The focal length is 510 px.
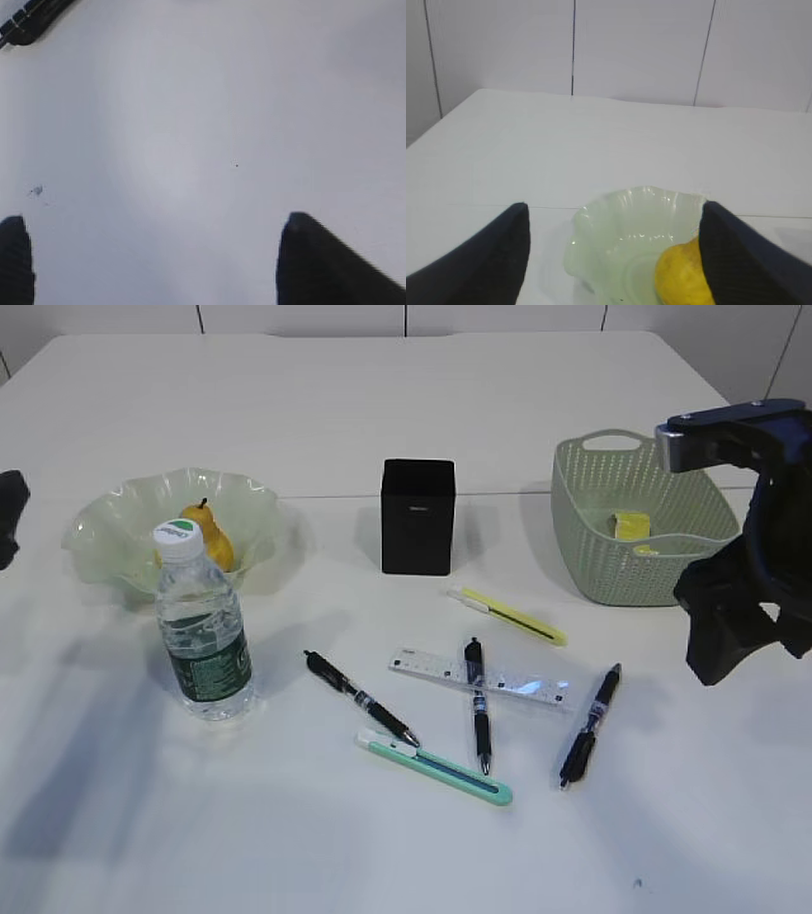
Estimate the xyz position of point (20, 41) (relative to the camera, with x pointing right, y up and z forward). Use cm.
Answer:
(-9.1, 5.5, 24.4)

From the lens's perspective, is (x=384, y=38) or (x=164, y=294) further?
(x=164, y=294)

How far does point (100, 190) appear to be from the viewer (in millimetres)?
283

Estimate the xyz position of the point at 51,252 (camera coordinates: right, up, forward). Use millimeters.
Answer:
(-87, -57, 290)

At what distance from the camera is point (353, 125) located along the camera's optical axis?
11.40 inches

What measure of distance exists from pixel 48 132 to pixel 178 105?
0.237ft

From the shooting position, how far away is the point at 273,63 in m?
0.27

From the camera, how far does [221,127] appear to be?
280 mm

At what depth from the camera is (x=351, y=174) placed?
29.9 cm

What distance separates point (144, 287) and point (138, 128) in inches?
3.79

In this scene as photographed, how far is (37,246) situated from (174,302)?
88 millimetres

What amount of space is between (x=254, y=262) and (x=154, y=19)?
15.2cm

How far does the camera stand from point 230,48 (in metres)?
0.27

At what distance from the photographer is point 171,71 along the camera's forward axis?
0.27m

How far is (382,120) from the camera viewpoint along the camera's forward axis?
0.29 m

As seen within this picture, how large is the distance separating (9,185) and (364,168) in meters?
0.20

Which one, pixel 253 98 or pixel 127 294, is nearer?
pixel 253 98

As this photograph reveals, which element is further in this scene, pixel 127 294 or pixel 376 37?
pixel 127 294

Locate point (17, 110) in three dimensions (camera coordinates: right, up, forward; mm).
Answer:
(-99, 22, 263)

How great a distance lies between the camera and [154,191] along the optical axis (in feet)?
0.94
